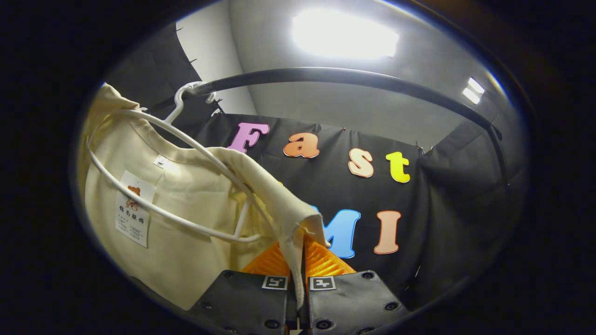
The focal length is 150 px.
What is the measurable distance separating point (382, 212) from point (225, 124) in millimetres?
1309

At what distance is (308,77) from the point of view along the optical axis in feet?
0.369

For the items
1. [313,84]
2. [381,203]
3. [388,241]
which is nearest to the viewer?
[388,241]

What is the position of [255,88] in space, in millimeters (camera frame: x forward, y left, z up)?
(2075, 736, 1570)

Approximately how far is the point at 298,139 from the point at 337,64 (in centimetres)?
139.6

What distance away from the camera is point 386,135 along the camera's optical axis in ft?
7.647

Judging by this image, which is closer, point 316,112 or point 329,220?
point 329,220

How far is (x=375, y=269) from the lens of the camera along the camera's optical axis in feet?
1.713

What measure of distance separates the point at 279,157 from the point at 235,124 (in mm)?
529

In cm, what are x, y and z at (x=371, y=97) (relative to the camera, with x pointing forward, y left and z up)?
(176.2, -107.0, 124.0)

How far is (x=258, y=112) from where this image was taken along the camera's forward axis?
263.5 centimetres

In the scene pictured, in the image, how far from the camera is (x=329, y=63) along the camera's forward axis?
4.510 feet

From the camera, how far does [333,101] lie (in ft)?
6.675

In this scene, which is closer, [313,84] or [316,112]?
[313,84]

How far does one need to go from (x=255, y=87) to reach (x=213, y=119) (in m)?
1.436

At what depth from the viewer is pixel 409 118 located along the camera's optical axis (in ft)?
5.924

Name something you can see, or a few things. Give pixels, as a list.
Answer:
- shirt (186, 204)
- hanger (178, 133)

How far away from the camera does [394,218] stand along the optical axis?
66.3cm
